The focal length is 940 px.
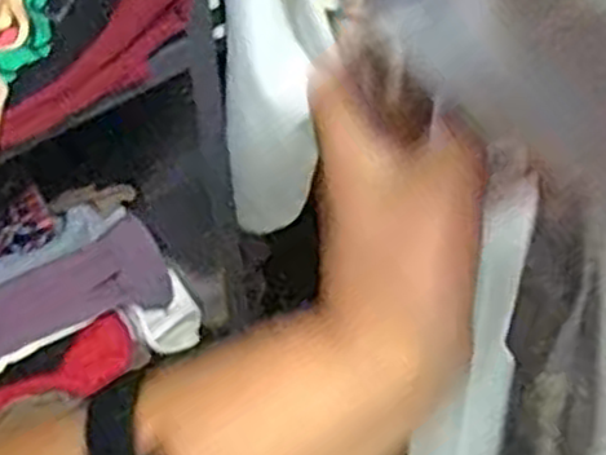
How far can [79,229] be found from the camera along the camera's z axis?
680 millimetres

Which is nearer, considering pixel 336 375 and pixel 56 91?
pixel 336 375

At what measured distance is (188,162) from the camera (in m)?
0.697

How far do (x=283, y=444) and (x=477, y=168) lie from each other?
0.112m

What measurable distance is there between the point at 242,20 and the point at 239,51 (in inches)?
0.82

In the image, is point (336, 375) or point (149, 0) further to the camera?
point (149, 0)

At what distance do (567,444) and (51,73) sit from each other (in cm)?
33.8

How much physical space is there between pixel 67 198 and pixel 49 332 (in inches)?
3.90

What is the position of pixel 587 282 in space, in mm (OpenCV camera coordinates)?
(125, 24, 434)

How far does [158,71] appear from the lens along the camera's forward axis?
50.1 cm

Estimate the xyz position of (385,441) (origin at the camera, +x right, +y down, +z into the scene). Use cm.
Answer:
(2.8, 7.4, 33.6)

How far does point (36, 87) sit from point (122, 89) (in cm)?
4.9

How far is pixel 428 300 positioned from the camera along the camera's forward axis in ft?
1.037

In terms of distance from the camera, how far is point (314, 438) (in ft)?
1.059

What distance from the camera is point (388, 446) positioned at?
1.110 ft

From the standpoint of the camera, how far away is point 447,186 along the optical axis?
1.011 ft

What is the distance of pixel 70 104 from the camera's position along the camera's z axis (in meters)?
0.462

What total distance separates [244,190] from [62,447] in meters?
0.317

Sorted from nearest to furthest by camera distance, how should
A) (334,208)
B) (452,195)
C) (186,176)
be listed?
(452,195) → (334,208) → (186,176)

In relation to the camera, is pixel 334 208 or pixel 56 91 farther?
pixel 56 91

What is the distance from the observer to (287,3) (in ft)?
1.851

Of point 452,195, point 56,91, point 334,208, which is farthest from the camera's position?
point 56,91

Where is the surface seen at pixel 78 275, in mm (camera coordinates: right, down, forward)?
(-161, 35, 669)
